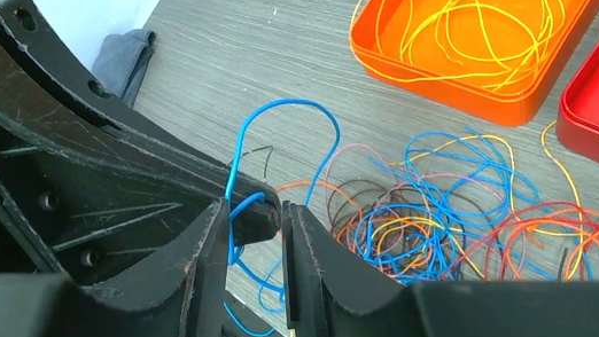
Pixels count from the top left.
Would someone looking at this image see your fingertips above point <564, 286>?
yes
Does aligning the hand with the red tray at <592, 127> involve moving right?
yes
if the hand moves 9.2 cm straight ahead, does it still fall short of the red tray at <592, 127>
yes
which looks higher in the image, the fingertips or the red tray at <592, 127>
the red tray at <592, 127>
